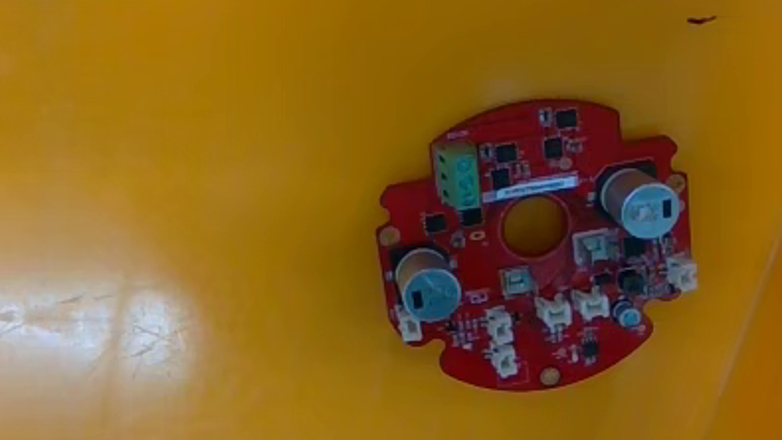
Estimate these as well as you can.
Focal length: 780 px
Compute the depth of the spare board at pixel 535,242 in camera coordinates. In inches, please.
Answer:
9.1
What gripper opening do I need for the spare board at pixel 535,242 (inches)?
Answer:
3.6
